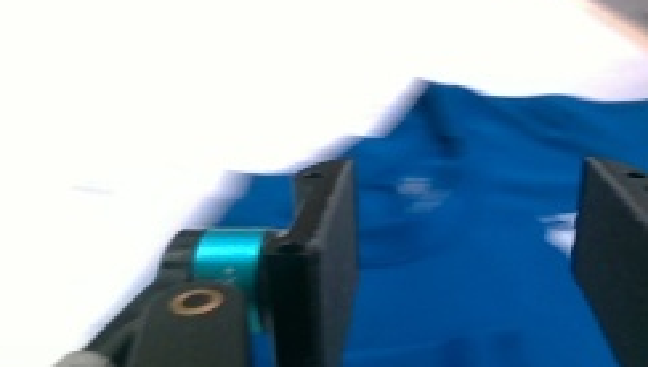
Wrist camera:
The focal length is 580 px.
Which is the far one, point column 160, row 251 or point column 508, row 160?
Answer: point column 508, row 160
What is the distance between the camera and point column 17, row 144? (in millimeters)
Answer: 241
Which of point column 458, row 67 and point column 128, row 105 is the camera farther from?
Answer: point column 458, row 67
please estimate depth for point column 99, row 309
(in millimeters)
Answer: 194
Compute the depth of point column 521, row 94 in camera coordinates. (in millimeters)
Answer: 351
